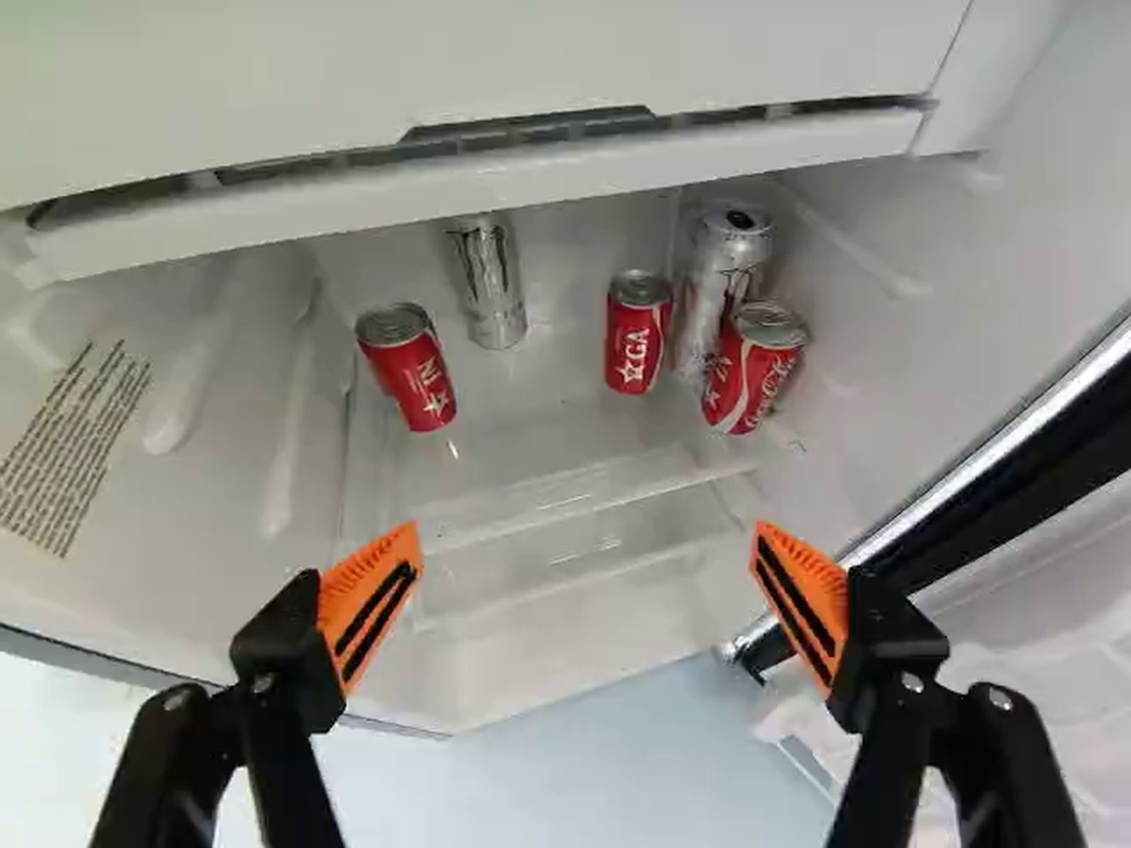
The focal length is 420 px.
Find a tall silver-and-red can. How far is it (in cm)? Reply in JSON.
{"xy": [723, 281], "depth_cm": 32.7}
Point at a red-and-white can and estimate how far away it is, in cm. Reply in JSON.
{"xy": [755, 370], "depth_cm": 32.2}
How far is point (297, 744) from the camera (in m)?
0.09
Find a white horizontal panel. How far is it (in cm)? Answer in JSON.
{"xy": [532, 186], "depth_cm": 15.7}
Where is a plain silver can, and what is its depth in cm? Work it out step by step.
Pixel: (490, 285)
Opposite edges: (457, 286), (520, 278)
Apparent size = √((520 - 457)² + (286 - 278)²) = 64 px
Physical size ≈ 6.0 cm
Depth = focal length × physical size / apparent size = 420 × 6.0 / 64 = 39.4 cm
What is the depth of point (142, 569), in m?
0.16
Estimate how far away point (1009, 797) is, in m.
0.08
